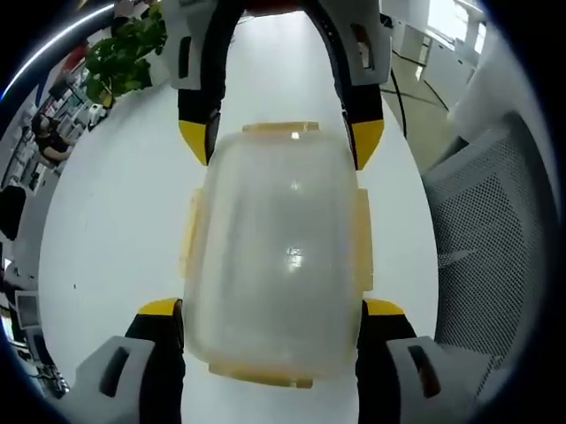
Tell me the distance from the camera to point (129, 147). I need it in cm.
=> 28.4
Farther one, point (429, 225) or point (310, 117)?
=> point (310, 117)
Tell me if point (210, 111) is nearer to the camera than 7 cm. Answer yes or no.
=> no
Compute the norm of the vector from point (400, 283) to point (416, 100). I need it in cm.
=> 209.4
